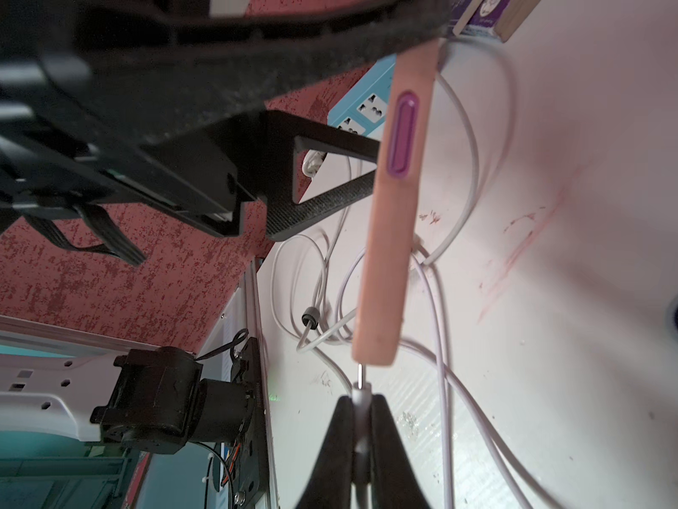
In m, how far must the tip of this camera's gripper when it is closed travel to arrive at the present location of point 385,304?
0.04

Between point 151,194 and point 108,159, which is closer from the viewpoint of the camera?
point 108,159

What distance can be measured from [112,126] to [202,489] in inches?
20.65

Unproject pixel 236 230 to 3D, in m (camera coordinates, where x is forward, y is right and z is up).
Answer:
(0.161, -0.056, 0.012)

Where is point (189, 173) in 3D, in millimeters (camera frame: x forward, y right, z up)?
(94, -47, 24)

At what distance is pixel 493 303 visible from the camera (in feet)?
0.59

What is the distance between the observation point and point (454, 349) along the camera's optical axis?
0.19 meters

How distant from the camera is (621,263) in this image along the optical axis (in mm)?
133

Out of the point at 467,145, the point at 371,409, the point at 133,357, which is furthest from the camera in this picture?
the point at 133,357

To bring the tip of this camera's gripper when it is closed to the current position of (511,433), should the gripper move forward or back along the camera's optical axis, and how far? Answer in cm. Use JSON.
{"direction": "forward", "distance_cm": 5.2}

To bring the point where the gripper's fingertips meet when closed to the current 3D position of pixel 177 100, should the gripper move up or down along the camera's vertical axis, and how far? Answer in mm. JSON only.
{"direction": "up", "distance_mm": 80}

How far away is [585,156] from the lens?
163 mm

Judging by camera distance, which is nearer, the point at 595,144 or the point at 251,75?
the point at 251,75

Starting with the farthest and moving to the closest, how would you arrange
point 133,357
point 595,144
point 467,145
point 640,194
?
point 133,357, point 467,145, point 595,144, point 640,194

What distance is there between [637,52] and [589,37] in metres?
0.04

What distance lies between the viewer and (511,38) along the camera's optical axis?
0.25m

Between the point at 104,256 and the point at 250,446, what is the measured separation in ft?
1.49

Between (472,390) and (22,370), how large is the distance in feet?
1.33

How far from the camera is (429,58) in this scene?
2.98 inches

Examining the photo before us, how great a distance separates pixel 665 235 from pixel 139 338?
2.711 ft

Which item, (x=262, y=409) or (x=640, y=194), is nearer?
(x=640, y=194)

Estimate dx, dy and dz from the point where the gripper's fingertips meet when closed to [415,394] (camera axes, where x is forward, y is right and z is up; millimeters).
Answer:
(107, 48, -44)

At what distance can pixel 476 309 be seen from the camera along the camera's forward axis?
7.35 inches

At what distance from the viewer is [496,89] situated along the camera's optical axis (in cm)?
24.1

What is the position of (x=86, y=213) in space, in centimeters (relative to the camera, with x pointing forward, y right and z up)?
(11.7, -9.7, 1.5)

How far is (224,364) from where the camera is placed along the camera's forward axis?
534 mm

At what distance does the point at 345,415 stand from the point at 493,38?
0.34 meters
